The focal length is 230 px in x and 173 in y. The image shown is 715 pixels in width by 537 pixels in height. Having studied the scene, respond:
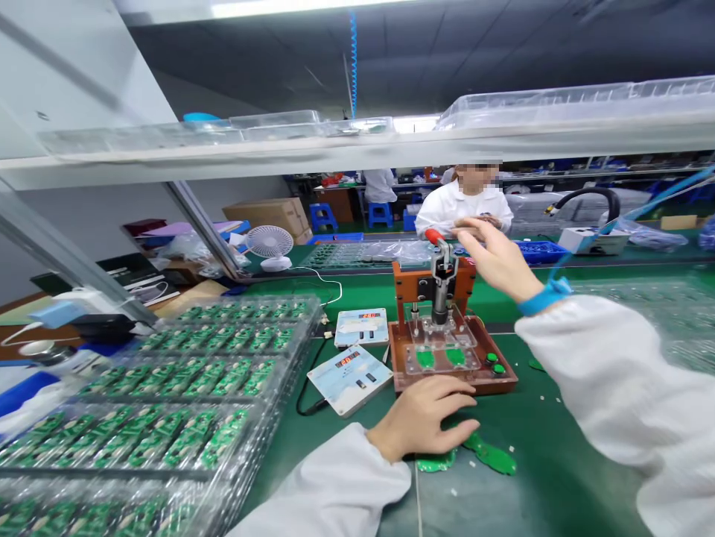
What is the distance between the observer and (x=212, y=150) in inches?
13.98

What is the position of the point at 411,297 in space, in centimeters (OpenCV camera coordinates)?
(8.7, 6.1, 35.8)

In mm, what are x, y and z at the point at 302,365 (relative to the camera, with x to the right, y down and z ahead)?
(-108, 266, 501)

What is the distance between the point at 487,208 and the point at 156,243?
5.291 feet

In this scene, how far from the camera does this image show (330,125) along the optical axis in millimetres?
311

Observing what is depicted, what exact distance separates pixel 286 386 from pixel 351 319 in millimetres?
207

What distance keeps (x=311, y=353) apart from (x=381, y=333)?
16.4cm

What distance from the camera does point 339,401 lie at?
39.1 cm

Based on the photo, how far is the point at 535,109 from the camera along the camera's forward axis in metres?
0.255

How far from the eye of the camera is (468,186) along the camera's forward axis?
0.964 m

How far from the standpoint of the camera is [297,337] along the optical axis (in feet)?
1.626

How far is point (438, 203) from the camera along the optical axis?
3.616 feet

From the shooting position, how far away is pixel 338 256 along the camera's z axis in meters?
1.047

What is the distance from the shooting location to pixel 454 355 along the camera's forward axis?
378mm

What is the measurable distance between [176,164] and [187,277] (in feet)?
2.304

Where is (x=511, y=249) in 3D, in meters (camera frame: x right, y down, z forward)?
(0.183, -0.030, 0.253)
